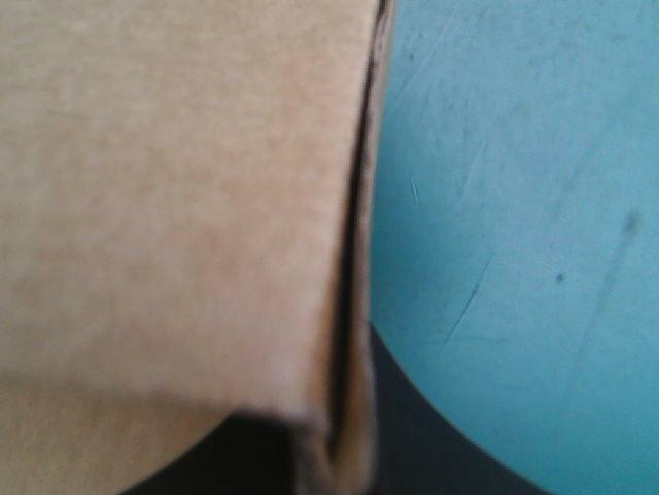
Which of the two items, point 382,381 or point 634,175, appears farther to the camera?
point 634,175

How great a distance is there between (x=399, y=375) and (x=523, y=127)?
6.33 inches

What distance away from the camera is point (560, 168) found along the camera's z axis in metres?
0.219

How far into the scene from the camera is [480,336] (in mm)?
231

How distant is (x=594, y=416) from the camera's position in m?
0.229

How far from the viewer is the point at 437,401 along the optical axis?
236mm

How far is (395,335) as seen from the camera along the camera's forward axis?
0.235 metres

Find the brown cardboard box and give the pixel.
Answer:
(175, 206)

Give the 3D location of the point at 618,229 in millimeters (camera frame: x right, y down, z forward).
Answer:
(124, 3, 219)

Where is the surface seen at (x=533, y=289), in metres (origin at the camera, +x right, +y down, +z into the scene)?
(0.091, 0.029, 0.226)

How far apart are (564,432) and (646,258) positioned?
0.280ft

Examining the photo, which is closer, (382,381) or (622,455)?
(382,381)

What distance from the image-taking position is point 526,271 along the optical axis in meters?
0.225

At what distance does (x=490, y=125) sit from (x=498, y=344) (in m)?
0.098

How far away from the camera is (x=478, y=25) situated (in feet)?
0.706

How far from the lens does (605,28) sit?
0.210 m

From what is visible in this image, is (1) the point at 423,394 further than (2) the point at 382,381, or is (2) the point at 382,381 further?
(1) the point at 423,394
